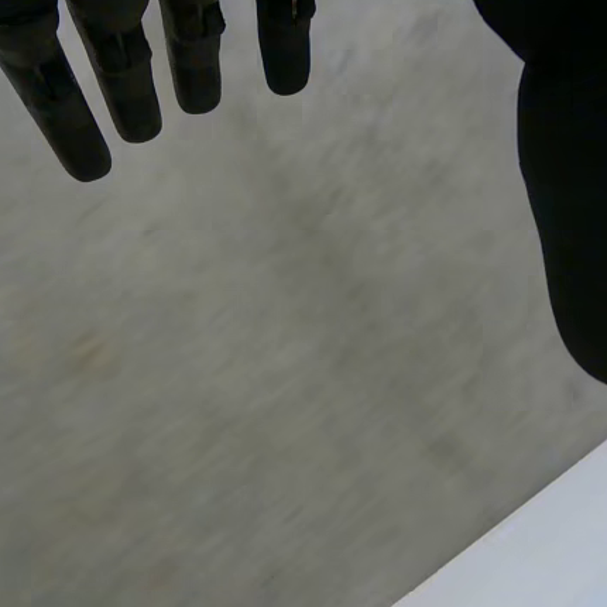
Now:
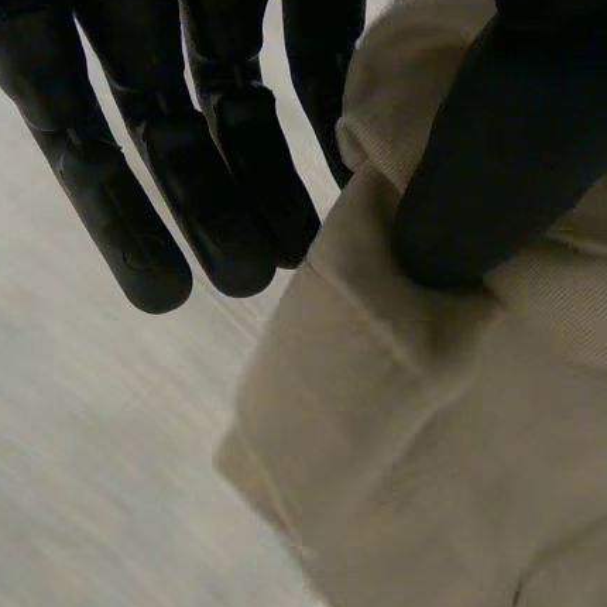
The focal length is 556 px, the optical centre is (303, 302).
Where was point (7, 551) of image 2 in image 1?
[120, 483]
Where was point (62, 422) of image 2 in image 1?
[183, 393]
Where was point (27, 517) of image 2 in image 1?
[140, 461]
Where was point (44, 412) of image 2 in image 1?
[171, 382]
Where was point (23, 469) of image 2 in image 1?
[146, 422]
